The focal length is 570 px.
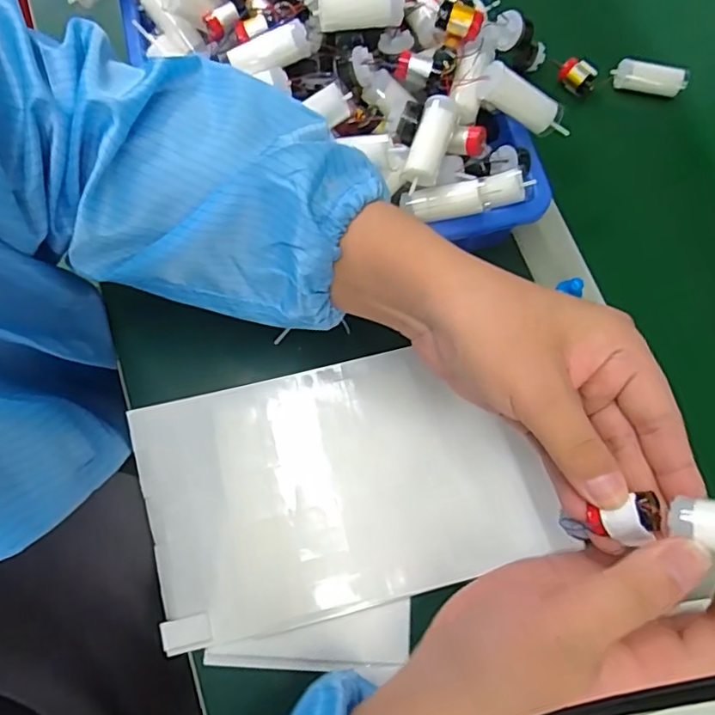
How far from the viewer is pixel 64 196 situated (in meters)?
0.285

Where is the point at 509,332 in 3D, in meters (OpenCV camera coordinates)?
(0.066, -0.011, 0.247)

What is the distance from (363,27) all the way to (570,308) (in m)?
0.209

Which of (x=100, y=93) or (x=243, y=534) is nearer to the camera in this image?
(x=100, y=93)

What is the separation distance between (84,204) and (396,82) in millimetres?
191

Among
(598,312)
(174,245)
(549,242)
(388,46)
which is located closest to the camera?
(598,312)

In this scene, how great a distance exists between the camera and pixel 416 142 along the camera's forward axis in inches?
12.95

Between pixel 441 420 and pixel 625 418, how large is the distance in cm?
12.4

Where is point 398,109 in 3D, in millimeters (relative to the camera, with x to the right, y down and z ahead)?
(24, -144, 328)

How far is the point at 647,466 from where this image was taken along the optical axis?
252 mm

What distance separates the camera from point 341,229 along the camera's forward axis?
270 mm

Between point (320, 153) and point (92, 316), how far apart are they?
0.201 m

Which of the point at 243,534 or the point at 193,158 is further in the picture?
the point at 243,534

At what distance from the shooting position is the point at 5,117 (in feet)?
0.843

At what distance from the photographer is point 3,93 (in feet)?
0.845

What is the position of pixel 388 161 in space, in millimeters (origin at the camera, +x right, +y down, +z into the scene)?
(17, -111, 321)

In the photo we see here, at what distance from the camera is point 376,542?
348 mm

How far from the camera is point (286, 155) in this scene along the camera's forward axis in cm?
25.1

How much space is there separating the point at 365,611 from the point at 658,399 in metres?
0.208

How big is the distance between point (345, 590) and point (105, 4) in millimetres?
426

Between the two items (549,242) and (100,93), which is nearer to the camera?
(100,93)

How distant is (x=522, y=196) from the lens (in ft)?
1.139

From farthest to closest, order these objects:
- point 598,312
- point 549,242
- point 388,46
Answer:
point 549,242
point 388,46
point 598,312
